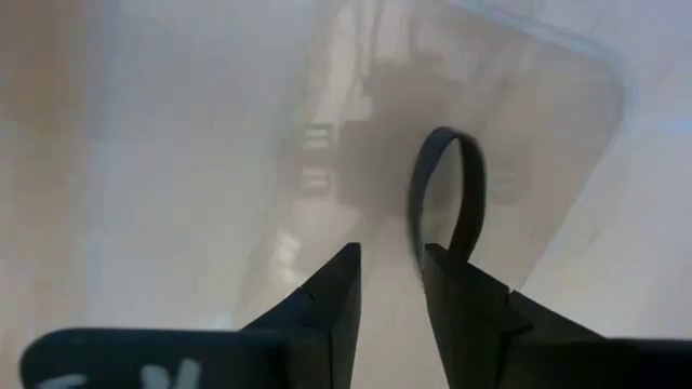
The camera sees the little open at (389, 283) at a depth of 15.7 cm.
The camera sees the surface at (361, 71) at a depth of 13.2 cm.
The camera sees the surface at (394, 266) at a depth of 15.5 cm.
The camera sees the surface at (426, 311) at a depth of 16.0 cm.
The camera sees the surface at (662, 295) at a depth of 14.6 cm.
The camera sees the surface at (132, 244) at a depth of 16.7 cm.
